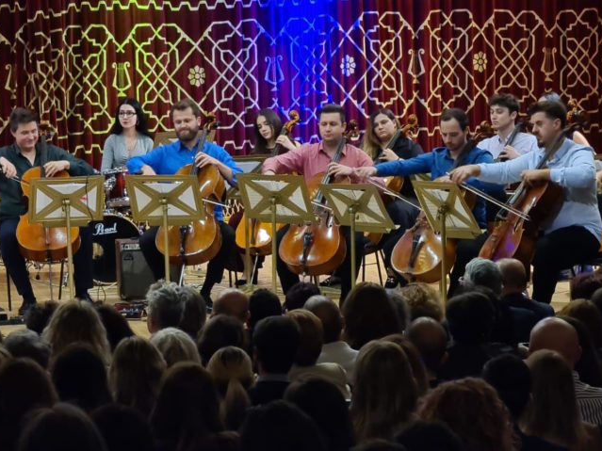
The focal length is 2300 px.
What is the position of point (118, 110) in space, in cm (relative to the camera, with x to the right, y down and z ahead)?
(-144, -91, 1812)

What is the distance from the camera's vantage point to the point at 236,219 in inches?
689

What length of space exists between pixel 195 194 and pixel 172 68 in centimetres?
832

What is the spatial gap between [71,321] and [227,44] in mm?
13658

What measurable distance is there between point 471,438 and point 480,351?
2643 millimetres

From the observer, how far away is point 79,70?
70.3 ft

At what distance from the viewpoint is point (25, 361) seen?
683cm

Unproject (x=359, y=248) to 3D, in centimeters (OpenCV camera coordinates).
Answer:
(39, 15, 1525)

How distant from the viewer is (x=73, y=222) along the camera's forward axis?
1384 cm

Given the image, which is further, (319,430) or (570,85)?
(570,85)

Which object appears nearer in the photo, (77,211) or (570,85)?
(77,211)

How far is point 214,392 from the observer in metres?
6.43

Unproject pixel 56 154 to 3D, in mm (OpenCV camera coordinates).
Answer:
(-1653, -479, 15587)

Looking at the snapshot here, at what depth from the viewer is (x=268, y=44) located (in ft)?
73.4

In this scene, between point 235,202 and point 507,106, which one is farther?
point 235,202

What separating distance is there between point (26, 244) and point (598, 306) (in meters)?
6.42

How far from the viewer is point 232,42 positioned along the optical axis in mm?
22220

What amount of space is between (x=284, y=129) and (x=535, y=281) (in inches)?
159

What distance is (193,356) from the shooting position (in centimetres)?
797

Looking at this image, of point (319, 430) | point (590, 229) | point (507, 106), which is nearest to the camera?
point (319, 430)

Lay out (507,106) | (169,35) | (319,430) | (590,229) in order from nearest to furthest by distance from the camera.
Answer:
(319,430), (590,229), (507,106), (169,35)

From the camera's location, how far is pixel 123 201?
17.4 m

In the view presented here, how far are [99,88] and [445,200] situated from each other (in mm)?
9251
